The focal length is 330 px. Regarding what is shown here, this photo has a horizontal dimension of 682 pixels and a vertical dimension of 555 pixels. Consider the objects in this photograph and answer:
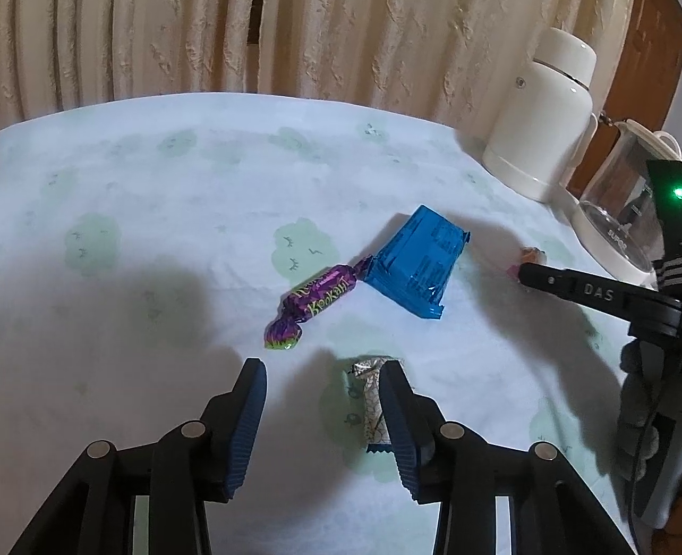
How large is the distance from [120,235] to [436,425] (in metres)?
0.217

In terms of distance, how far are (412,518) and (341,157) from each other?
315mm

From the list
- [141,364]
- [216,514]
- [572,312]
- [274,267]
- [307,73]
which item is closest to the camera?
[216,514]

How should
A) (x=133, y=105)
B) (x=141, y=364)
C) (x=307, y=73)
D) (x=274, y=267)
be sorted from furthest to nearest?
(x=307, y=73) > (x=133, y=105) > (x=274, y=267) > (x=141, y=364)

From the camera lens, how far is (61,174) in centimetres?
22.3

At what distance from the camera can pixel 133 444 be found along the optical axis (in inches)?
4.12

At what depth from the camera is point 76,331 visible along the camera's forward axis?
0.430 ft

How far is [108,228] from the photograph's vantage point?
18.8 cm

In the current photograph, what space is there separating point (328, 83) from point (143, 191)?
29.46 inches

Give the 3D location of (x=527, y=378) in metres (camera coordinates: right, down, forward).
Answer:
(0.118, 0.062, 0.175)

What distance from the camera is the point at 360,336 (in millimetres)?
175

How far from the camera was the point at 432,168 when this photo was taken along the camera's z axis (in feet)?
1.177

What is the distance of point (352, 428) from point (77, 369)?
138 millimetres

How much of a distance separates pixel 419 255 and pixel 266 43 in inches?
29.39

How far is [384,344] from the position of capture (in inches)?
6.84

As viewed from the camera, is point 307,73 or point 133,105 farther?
point 307,73

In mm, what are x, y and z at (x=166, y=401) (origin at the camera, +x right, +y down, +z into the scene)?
(-77, 55, 124)

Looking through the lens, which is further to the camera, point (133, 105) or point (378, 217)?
point (133, 105)

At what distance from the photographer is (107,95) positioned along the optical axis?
21.62 inches

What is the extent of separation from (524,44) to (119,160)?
1.111 m

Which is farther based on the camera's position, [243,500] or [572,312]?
[572,312]

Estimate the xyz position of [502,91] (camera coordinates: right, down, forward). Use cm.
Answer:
(54.0, -60.8, 85.2)

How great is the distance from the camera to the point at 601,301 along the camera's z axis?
13.6cm
